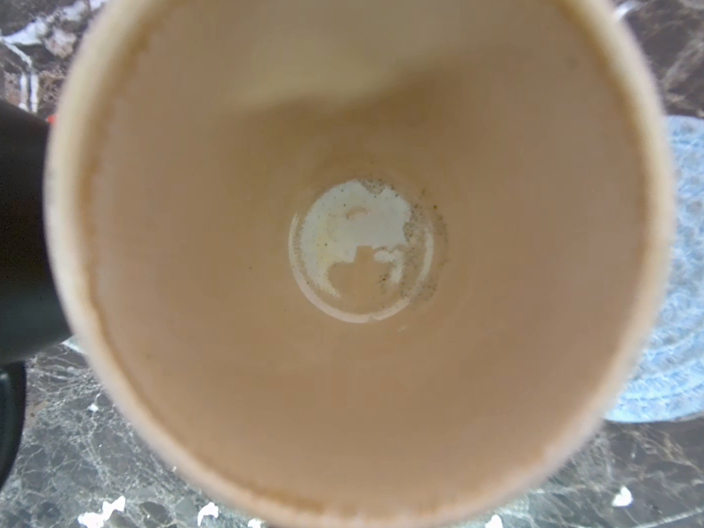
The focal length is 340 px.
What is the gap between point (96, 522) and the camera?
0.156 meters

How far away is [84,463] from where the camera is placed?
156 mm

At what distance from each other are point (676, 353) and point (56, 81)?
27.5cm

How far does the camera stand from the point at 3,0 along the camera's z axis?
0.488ft

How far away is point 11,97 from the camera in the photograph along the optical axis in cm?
15.0

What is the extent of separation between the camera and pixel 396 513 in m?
0.047

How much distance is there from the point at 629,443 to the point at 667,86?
0.428 ft

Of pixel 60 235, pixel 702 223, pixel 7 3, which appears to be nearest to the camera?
pixel 60 235

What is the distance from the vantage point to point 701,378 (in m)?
0.128

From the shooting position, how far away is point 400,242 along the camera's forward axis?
12.8cm

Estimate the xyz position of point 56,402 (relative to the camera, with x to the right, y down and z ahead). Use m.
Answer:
(-0.141, 0.062, 0.155)

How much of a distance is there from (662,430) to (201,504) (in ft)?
0.656

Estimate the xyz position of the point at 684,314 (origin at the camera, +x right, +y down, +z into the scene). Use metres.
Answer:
(0.124, 0.018, 0.128)

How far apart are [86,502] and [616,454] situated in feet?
0.789

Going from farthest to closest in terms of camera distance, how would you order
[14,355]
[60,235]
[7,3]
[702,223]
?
[7,3], [702,223], [14,355], [60,235]

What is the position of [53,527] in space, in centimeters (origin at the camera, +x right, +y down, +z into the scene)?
(-14.8, 12.2, 15.8)

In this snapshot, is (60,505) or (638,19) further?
(60,505)

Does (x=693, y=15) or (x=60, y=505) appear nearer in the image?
(x=693, y=15)

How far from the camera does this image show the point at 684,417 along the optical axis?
0.135 metres

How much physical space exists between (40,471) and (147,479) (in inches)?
2.20

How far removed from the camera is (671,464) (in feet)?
0.447

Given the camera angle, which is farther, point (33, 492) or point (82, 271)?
point (33, 492)

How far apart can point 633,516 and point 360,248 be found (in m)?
0.153
